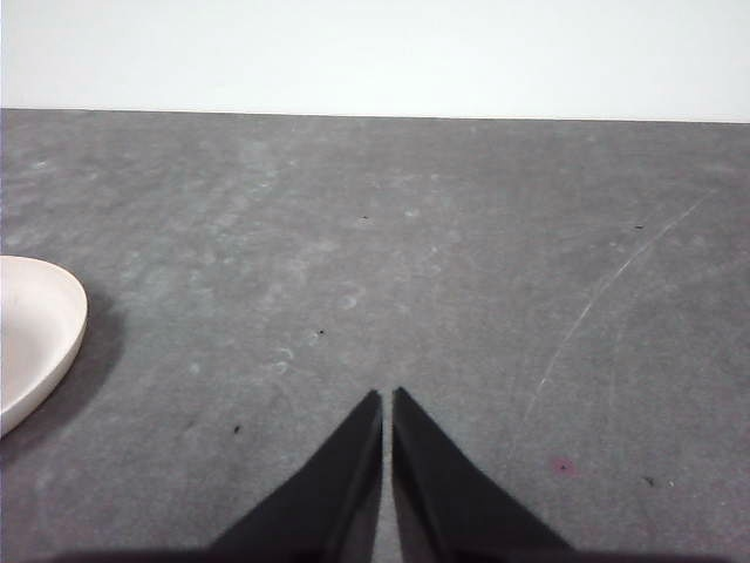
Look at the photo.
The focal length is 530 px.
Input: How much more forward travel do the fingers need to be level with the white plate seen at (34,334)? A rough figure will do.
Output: 21 centimetres
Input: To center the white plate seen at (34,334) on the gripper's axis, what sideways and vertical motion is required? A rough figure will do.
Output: 23 centimetres left / 9 centimetres down
